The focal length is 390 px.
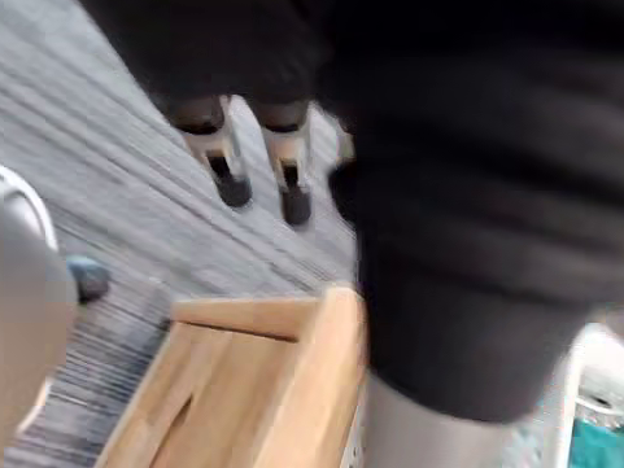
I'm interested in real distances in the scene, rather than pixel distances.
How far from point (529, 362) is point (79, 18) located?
686mm

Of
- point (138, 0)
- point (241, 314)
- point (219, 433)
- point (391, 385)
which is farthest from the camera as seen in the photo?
point (241, 314)

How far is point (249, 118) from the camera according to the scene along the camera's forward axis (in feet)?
2.219

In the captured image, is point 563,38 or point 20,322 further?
point 20,322

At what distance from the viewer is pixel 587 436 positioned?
8.95 inches

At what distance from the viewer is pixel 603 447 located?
220 millimetres

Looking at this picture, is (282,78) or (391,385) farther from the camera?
(282,78)

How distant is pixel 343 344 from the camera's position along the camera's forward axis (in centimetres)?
23.3

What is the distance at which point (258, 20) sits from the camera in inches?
3.66

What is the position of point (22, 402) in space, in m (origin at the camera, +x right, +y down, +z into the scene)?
(-0.129, 0.076, 0.180)

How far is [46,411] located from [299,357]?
43.4cm

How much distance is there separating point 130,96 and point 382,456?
62.9 centimetres

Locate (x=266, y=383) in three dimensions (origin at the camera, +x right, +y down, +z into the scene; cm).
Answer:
(-3.0, 9.8, 25.0)

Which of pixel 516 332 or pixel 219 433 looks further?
pixel 219 433

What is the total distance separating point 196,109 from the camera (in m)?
0.138

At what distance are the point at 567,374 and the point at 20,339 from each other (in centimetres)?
22.2

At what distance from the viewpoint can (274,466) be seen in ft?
0.667

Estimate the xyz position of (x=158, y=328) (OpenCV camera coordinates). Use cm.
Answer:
(-21.7, 13.7, 56.6)

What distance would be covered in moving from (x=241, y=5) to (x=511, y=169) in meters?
0.071

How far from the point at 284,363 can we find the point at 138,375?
39.0 centimetres

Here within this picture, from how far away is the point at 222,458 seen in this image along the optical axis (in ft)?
0.798

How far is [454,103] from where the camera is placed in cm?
4.9

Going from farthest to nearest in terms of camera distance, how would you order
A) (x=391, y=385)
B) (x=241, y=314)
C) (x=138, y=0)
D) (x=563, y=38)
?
(x=241, y=314)
(x=138, y=0)
(x=391, y=385)
(x=563, y=38)
